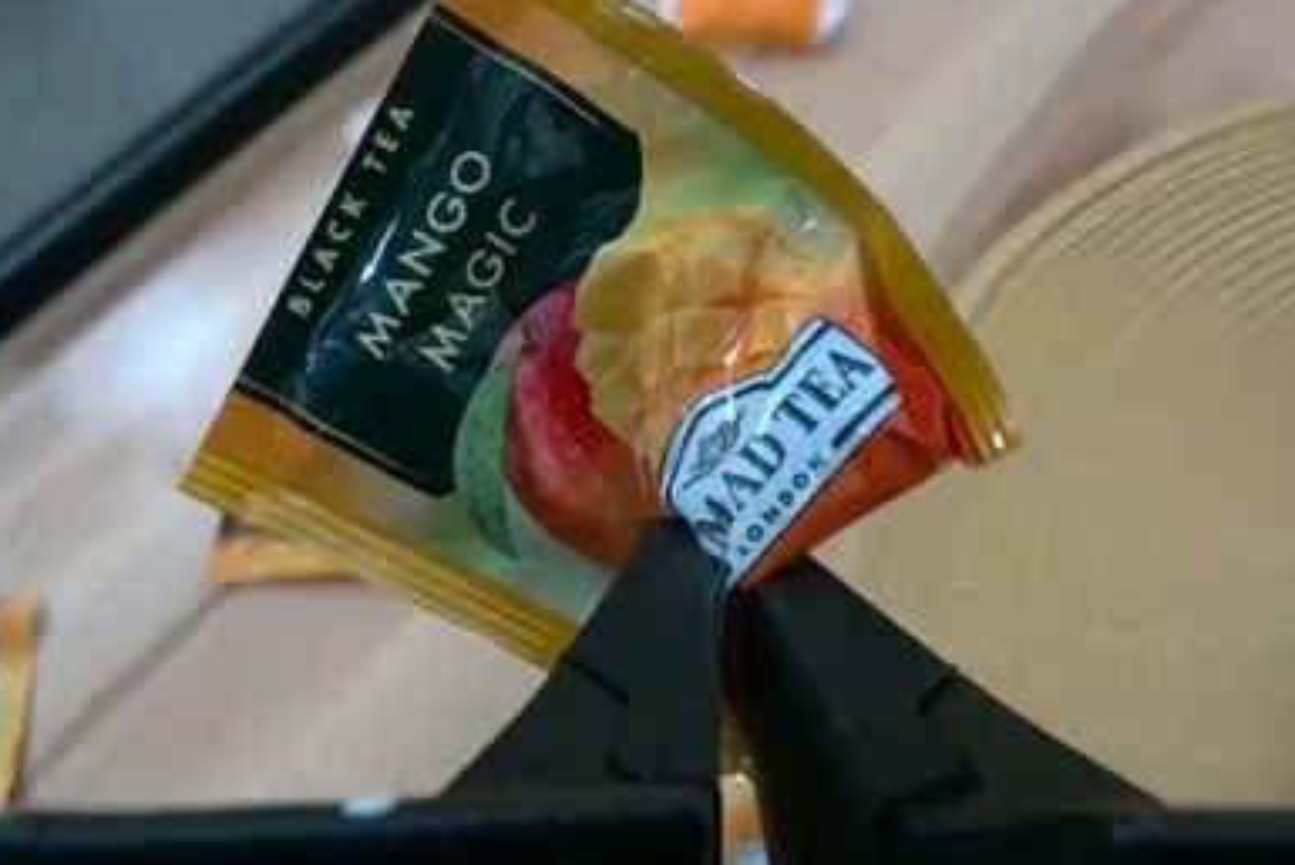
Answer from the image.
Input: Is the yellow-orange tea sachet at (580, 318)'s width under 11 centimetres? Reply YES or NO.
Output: YES
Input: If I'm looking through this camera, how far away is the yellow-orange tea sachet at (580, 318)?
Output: 10.7 centimetres from the camera.
